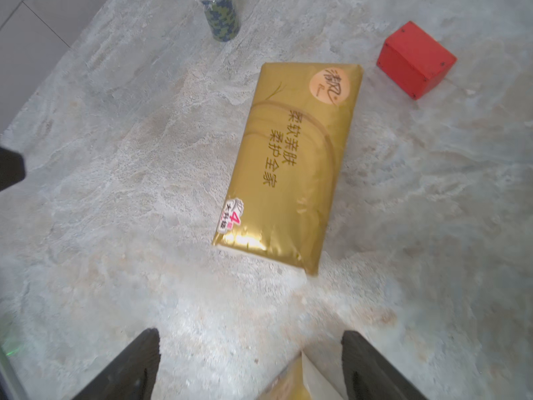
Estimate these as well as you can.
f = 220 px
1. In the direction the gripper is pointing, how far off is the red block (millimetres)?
187 mm
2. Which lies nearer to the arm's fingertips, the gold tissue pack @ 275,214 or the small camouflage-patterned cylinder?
The gold tissue pack
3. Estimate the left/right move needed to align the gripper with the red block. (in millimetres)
155 mm right
